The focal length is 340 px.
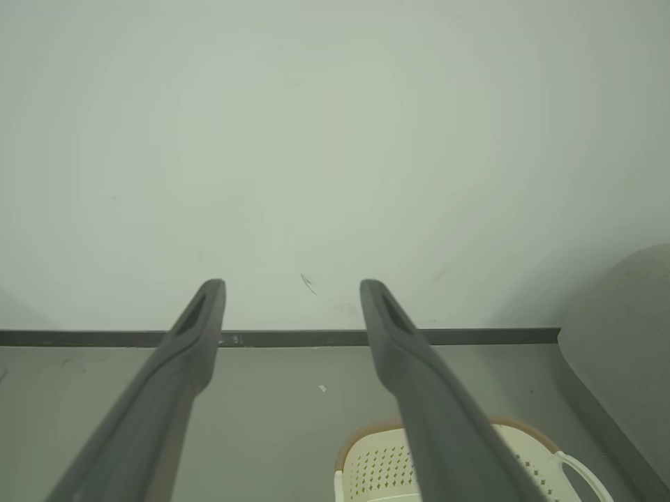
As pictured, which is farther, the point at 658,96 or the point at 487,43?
the point at 658,96

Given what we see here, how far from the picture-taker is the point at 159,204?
52.9 centimetres

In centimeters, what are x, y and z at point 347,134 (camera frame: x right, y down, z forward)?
(1.8, -17.2, 50.2)

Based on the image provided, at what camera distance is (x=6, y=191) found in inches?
19.09

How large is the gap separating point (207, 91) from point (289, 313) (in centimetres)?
43.0

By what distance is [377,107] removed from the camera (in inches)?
19.08

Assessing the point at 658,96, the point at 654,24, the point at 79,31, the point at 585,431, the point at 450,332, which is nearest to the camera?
the point at 79,31

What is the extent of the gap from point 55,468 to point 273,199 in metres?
0.537

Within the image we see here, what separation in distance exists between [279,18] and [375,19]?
0.121 meters

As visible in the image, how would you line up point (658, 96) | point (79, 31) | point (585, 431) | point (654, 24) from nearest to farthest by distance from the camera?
point (79, 31), point (654, 24), point (658, 96), point (585, 431)

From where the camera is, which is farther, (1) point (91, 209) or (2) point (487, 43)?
(1) point (91, 209)

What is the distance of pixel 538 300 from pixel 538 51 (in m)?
0.471

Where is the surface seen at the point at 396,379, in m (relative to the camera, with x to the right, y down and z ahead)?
(0.014, 0.030, 0.082)

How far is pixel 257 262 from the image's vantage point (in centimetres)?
61.1

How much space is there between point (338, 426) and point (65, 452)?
44.1cm

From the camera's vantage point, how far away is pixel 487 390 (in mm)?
672

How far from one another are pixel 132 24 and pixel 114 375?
0.600 meters

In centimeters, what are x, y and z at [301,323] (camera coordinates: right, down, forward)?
(-6.9, 15.2, 70.4)

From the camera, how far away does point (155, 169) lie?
1.632 feet

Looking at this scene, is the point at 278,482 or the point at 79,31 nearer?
the point at 79,31

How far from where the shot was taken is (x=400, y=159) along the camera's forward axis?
1.744ft

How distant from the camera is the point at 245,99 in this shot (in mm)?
459

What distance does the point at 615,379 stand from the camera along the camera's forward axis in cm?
51.2
